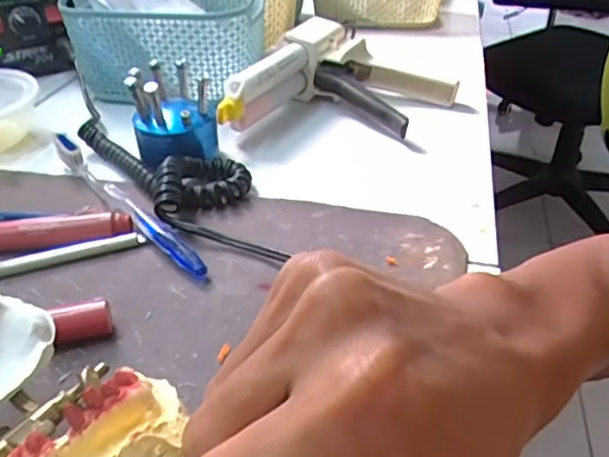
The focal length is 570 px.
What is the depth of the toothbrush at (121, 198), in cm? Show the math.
Opposite edges: (54, 140), (206, 279)
Actual size parallel to the image plane ≈ 13.0 cm
Size in the image = √((206 − 54)² + (279 − 140)²) = 206 px
Distance from the camera = focal length × actual size / size in the image = 570 × 13.0 / 206 = 36.0 cm
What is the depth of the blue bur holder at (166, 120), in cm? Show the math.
Opposite edges: (156, 59), (174, 155)
Actual size parallel to the image plane ≈ 7.0 cm
Size in the image = √((174 − 156)² + (155 − 59)²) = 98 px
Distance from the camera = focal length × actual size / size in the image = 570 × 7.0 / 98 = 40.7 cm
